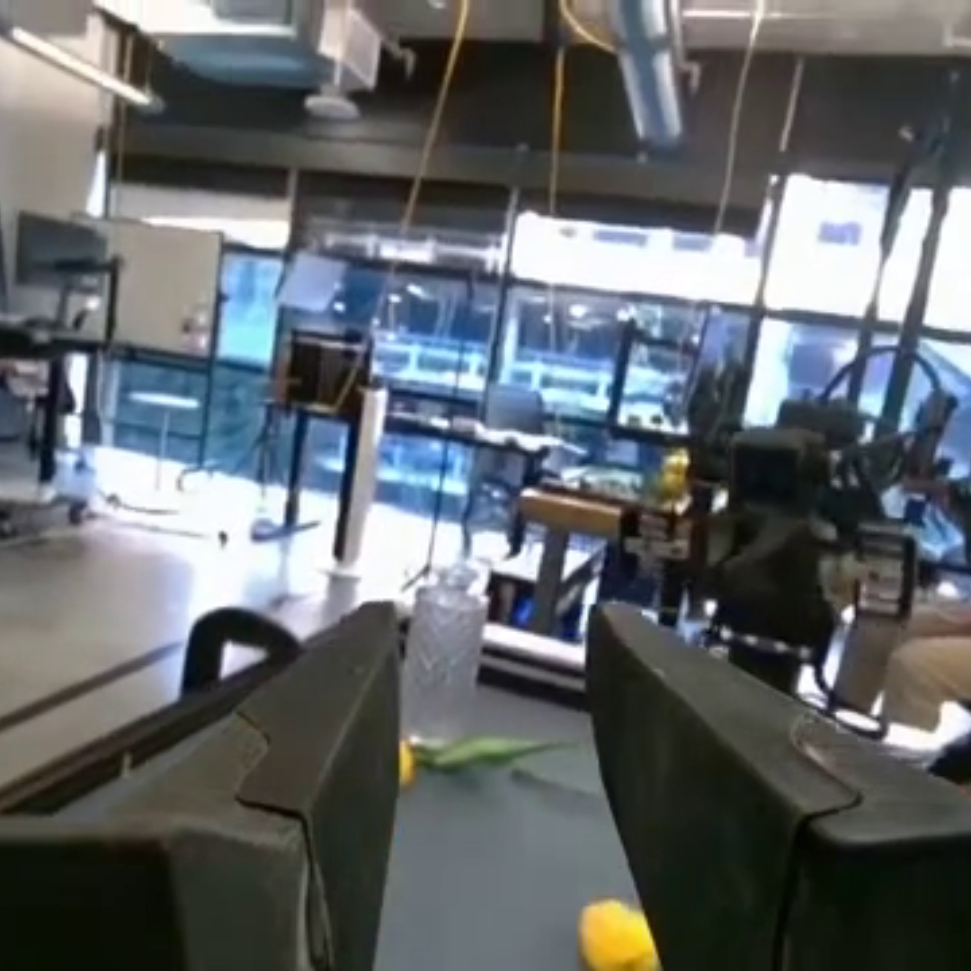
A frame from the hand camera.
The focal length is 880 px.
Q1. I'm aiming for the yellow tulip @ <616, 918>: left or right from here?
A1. right

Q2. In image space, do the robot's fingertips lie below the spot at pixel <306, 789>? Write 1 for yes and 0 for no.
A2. 0

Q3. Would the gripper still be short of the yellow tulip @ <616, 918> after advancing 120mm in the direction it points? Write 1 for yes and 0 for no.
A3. 1

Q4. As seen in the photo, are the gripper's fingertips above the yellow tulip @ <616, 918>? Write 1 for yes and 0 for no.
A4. 1

